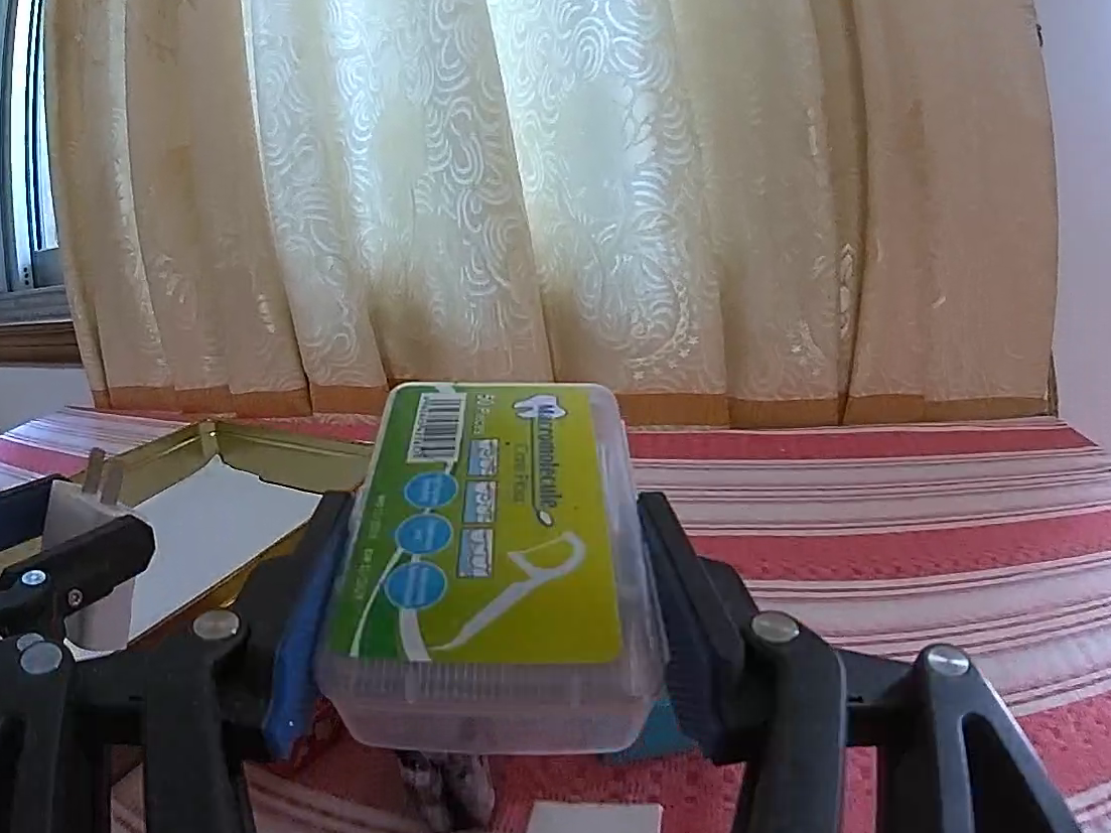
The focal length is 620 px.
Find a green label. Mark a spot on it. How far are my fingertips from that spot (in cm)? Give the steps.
Where the fingertips would meet: pixel (496, 515), depth ≈ 12.9 cm
Green label: pixel (480, 549), depth ≈ 9.6 cm
Ahead = object depth − fingertip depth = 9.6 − 12.9 = -3.3 cm
Right of the fingertips ≈ -0.3 cm
Down from the fingertips ≈ -0.4 cm
Straight-line distance = √(ahead² + right² + down²) = √((-3.3)² + (-0.3)² + (-0.4)²) = 3.3 cm
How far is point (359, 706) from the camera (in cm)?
8.0
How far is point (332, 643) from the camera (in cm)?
8.3
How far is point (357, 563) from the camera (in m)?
0.095
